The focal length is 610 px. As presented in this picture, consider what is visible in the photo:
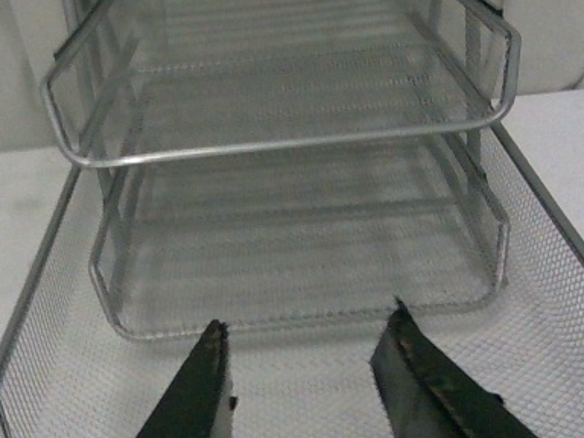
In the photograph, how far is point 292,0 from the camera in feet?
1.930

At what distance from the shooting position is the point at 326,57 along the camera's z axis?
1.681 ft

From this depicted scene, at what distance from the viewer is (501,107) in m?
0.302

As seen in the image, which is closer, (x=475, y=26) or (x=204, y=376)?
(x=204, y=376)

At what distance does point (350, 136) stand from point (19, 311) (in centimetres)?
17.9

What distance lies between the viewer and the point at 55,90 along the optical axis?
32.9 centimetres

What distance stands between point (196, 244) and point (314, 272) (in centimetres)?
10.1

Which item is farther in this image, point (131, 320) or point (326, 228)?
point (326, 228)

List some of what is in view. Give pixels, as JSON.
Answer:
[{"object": "rack", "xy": [274, 123]}]

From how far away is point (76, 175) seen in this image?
1.149 feet

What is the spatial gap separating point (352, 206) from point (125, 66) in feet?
0.738

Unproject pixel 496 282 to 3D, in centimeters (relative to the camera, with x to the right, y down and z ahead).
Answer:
(12.1, 3.7, 37.5)

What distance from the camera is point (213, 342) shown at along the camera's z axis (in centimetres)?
9.0

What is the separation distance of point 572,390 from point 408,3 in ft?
1.464

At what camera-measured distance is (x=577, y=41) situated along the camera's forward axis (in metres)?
0.641

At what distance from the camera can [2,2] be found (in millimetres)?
536

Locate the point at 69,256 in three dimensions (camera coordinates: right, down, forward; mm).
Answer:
(-122, 20, 321)

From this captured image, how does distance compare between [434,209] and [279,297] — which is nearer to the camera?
[279,297]
